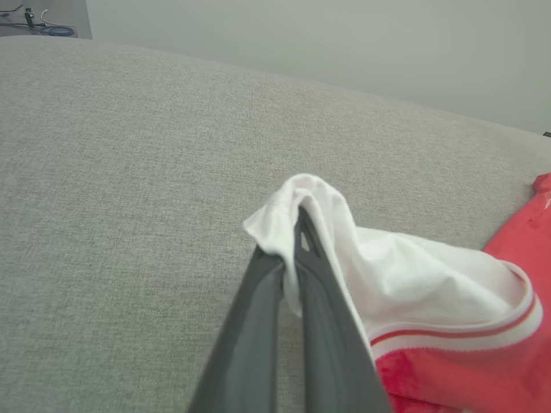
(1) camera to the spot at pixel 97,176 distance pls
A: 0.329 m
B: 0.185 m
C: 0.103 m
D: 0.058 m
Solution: B
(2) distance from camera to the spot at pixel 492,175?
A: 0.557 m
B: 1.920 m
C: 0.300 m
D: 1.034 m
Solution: C
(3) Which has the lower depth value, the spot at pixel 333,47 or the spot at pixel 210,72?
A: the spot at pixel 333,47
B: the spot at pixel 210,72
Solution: B
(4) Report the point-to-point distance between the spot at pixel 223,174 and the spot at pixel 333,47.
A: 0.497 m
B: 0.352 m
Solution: A
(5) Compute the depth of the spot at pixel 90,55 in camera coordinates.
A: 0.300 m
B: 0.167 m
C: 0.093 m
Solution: A
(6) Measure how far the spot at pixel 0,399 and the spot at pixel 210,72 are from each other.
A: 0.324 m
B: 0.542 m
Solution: A
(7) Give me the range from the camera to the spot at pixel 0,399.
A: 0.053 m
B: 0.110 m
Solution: B
